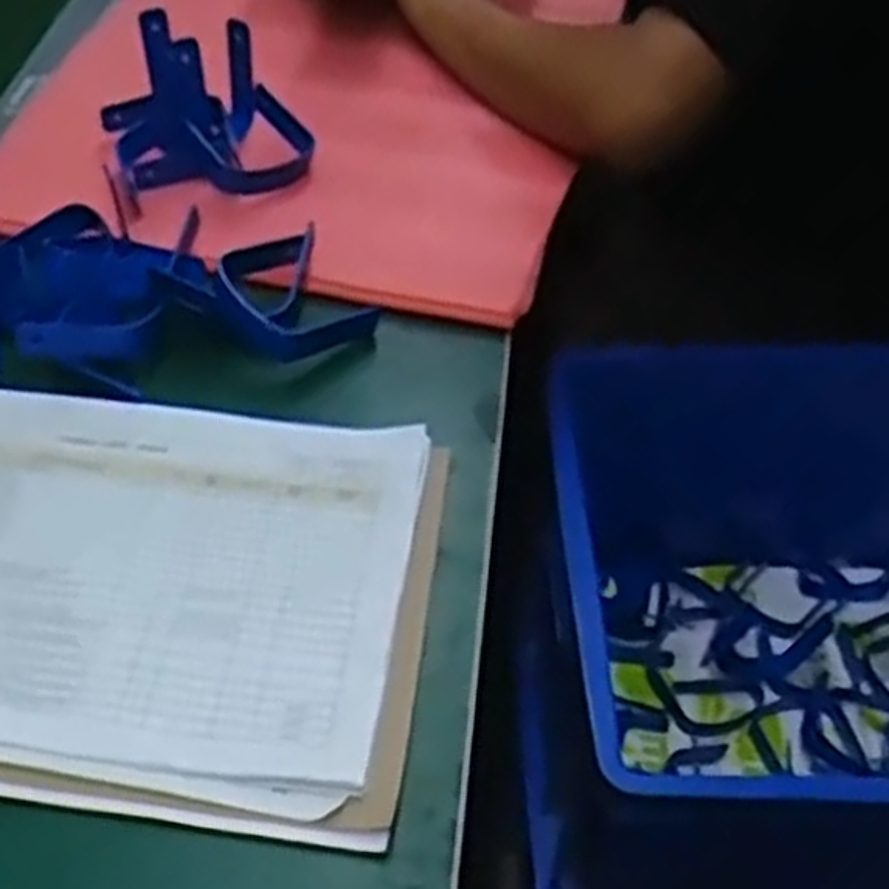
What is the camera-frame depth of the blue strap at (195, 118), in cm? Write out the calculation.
Edges: (103, 129), (308, 129)
Real span across the line of sight ≈ 13.1 cm
Apparent span = 308 − 103 = 205 px
Focal length ≈ 1150 px
Depth = focal length × real span ÷ apparent span = 1150 × 13.1 ÷ 205 = 73.5 cm
